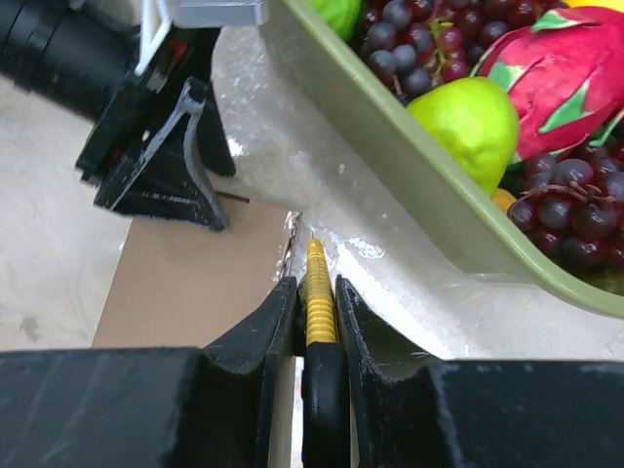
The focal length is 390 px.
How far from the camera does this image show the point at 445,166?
0.169m

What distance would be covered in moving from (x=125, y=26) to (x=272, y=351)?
204mm

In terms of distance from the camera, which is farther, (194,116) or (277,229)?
(277,229)

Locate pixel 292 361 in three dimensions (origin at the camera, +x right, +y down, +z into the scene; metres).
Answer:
(-0.007, 0.031, 0.097)

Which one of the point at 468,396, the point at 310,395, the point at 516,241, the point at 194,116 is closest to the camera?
the point at 468,396

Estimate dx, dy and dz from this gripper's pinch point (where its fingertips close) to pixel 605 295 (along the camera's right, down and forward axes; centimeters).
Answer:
(12.0, 0.5, 0.8)

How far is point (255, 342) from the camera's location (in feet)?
0.275

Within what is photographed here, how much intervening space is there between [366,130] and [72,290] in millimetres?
290

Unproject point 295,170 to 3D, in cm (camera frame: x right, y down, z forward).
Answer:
(-2.1, -6.3, 34.5)

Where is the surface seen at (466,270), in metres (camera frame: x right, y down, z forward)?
(0.111, 0.023, 0.289)

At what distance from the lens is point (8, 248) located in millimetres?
344

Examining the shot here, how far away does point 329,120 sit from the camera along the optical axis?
13.01 inches

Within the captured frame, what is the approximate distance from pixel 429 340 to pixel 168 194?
23.3 centimetres

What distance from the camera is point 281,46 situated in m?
0.278

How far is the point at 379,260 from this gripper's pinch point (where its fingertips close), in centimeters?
18.9

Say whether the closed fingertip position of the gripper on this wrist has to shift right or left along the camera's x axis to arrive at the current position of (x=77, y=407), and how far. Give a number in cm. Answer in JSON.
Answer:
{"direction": "left", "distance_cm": 1.9}

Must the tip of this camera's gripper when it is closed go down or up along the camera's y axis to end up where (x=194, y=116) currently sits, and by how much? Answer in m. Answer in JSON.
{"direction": "up", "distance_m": 0.078}

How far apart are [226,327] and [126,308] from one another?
82 millimetres

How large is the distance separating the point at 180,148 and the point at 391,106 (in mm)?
113

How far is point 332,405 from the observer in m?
0.082

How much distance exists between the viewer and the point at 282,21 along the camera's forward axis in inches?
8.59

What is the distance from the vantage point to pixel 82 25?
18.3cm

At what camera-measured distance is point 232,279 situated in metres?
0.300

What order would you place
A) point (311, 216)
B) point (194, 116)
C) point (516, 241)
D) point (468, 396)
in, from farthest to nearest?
point (311, 216) > point (194, 116) > point (516, 241) > point (468, 396)

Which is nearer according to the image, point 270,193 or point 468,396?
point 468,396

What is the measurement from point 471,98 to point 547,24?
3.35 inches

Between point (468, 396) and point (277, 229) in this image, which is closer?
point (468, 396)
